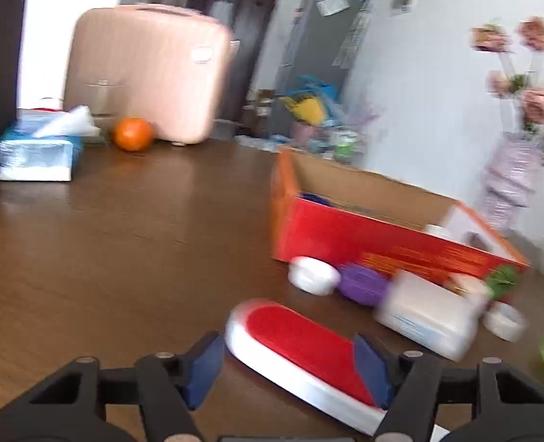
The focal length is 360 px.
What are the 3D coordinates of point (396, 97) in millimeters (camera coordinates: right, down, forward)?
(726, -744, 1977)

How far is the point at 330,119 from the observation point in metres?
2.58

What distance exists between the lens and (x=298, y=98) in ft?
9.61

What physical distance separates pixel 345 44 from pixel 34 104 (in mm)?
2730

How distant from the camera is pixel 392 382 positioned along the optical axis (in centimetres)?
9.2

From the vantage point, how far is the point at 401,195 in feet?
1.90

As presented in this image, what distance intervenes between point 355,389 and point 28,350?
0.21m

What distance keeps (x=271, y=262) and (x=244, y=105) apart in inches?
184.95

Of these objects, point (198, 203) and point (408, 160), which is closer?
point (198, 203)

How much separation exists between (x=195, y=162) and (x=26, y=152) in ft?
0.94

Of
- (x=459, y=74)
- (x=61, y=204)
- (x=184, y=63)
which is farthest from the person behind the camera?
(x=459, y=74)

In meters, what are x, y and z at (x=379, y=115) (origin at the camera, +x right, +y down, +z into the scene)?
(0.678, -0.683, 2.181)

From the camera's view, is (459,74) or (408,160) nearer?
(459,74)

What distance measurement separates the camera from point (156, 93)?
1.943 feet

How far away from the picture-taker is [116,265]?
294mm

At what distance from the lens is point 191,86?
0.60m

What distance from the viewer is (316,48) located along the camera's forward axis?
293.6 centimetres

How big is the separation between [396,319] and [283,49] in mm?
4780

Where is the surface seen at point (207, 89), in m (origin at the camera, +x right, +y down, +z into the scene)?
(-0.115, -0.232, 0.602)

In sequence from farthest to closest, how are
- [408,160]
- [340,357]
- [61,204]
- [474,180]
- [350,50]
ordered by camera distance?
[350,50] > [408,160] > [474,180] > [61,204] > [340,357]

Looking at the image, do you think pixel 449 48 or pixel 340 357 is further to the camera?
pixel 449 48

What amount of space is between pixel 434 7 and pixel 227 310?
2.09 metres

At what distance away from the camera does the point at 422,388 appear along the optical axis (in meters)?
0.08
